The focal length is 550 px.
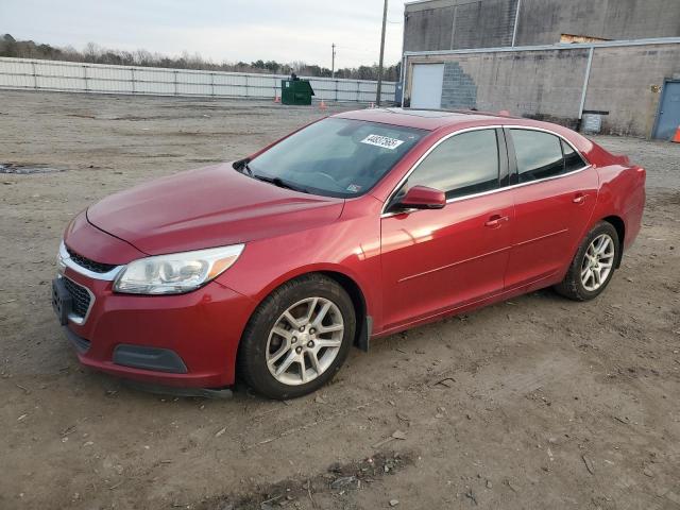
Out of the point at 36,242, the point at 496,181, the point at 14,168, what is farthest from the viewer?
the point at 14,168

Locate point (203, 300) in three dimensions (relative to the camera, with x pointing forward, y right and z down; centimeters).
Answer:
(272, -67, 22)

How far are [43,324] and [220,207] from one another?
1.74 m

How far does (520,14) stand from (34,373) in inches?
2032

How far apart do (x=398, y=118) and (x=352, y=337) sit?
1735mm

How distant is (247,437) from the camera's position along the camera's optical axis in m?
2.84

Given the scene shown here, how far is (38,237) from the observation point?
5898 mm

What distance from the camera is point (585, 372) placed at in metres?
3.65

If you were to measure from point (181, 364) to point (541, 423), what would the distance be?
1.98m

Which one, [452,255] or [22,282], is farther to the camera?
[22,282]

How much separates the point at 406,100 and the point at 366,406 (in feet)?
114

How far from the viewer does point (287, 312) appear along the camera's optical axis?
299 centimetres

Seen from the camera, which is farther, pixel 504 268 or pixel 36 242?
pixel 36 242

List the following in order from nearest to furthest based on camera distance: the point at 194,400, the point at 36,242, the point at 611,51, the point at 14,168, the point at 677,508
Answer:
the point at 677,508, the point at 194,400, the point at 36,242, the point at 14,168, the point at 611,51

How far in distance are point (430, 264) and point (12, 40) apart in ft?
227

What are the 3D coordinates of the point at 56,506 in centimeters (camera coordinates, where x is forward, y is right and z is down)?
(235, -120, 107)

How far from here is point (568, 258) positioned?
4.50 metres

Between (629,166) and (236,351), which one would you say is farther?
(629,166)

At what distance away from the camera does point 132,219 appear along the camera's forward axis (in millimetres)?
3137

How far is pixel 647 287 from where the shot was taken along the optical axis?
5223mm

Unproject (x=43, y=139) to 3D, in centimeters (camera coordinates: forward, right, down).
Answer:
(1445, -776, -301)

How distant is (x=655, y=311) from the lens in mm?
4680

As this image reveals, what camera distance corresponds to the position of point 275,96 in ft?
152
